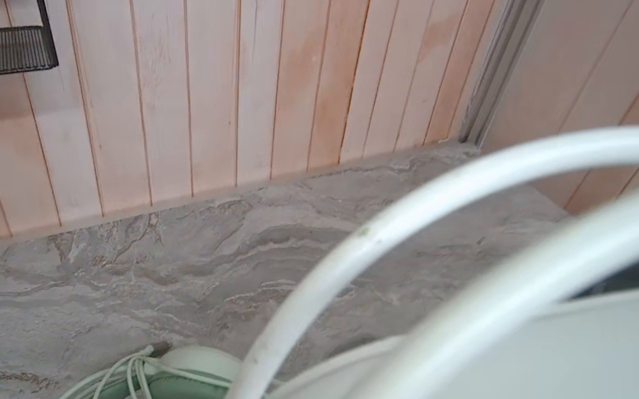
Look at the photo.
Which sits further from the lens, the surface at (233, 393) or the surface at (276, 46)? the surface at (276, 46)
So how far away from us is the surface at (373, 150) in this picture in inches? 35.7 in
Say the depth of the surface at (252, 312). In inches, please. 21.5 in
